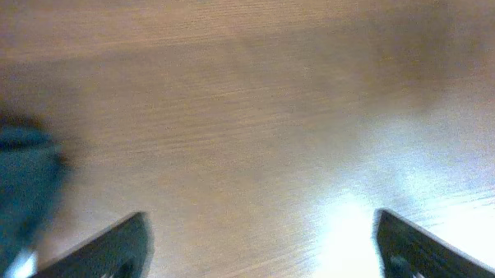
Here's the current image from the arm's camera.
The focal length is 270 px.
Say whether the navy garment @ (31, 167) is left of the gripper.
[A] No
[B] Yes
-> B
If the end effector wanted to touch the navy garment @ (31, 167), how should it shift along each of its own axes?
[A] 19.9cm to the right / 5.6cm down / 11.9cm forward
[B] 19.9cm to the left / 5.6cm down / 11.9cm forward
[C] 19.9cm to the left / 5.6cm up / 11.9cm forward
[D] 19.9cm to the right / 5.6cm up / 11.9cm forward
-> B
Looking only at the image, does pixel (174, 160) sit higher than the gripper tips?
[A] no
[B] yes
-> B
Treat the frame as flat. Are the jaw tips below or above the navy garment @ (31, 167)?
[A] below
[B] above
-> A
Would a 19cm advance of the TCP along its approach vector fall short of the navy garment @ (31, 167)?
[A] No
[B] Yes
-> A
